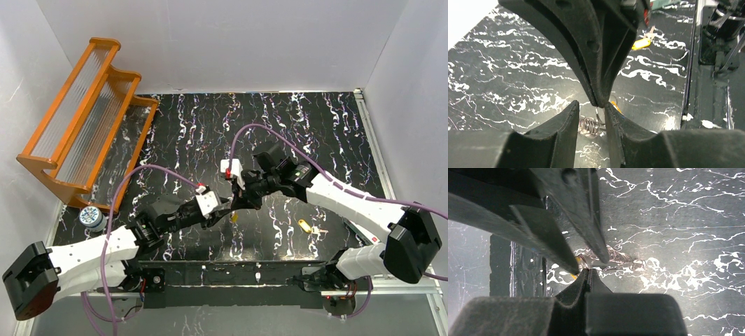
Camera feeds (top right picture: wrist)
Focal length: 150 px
point column 599, row 38 depth estimate ... 0.088 m.
nearest to cam (point column 541, row 90|point column 593, row 118) ... Point column 593, row 118.
distance from camera to point column 636, row 102 ... 0.300 m.
sensor-to-point column 662, row 52 distance ... 0.354 m.
direct distance point column 599, row 38–point column 593, row 118 ... 0.229 m.
